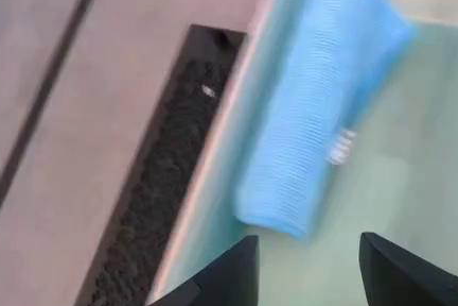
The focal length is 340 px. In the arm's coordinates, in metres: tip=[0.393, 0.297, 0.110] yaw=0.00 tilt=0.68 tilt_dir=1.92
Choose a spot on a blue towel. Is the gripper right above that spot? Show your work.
Blue towel: at (351, 35)
Going straight down, the gripper lands at: (341, 269)
Gap right in the picture ≈ 0.018 m
Gap up in the picture ≈ 0.129 m
Picture right, in the arm's axes = (cos(yaw), sin(yaw)) = (cos(0.00), sin(0.00)) = (1.000, 0.000)
Picture up, in the arm's axes = (-sin(yaw), cos(yaw)) = (0.000, 1.000)
Move = gap right × picture right + gap up × picture up = 0.018 × (1.000, 0.000) + 0.129 × (0.000, 1.000) = (0.018, 0.129) m
Target = tip + move = (0.393, 0.297) + (0.018, 0.129) = (0.411, 0.426) m
Distance to move = √(0.018² + 0.129²) = 0.130 m
Lined up (within 0.02 m)? 0.130 ≥ 0.02, so no
